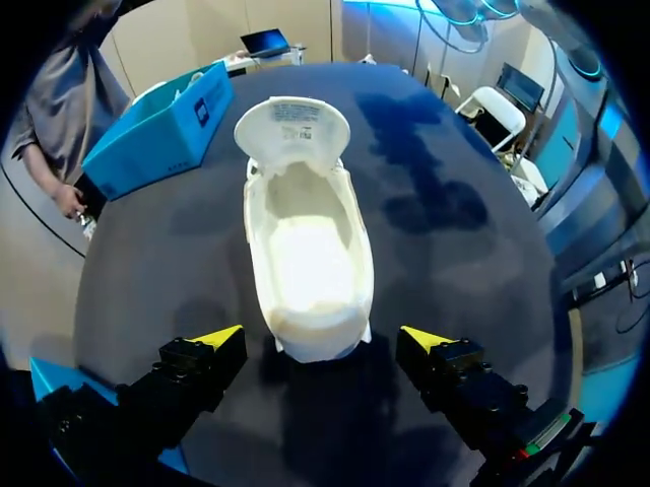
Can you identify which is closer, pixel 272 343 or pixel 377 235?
pixel 272 343

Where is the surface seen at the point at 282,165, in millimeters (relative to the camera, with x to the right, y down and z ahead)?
(-37, -76, 186)

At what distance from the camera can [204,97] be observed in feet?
1.05

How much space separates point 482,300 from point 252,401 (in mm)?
291

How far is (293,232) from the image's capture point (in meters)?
0.24

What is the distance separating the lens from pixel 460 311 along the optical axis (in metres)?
0.21

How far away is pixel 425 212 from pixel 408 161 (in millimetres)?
108

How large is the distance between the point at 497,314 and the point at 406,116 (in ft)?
1.44

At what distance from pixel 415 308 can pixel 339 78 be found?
687mm

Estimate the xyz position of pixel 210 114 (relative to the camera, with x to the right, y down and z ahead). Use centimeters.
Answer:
(-24.9, -29.9, 36.1)

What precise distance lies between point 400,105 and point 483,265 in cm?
43.5

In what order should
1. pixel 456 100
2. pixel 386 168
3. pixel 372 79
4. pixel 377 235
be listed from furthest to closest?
pixel 456 100
pixel 372 79
pixel 386 168
pixel 377 235

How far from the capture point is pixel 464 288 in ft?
0.72

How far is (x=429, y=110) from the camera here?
42.6 cm

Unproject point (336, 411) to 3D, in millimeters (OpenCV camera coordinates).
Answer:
(14, 161, 168)

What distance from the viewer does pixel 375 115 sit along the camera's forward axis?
39.7 centimetres

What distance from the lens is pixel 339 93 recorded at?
45.7 cm

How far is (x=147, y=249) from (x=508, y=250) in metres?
0.56

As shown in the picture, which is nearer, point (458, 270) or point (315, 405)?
point (315, 405)

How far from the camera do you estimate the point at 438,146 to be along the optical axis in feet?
1.14

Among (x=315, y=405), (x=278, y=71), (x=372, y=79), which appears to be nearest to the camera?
(x=315, y=405)

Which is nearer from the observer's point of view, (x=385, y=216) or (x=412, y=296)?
(x=412, y=296)

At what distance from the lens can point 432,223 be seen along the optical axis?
26.2cm
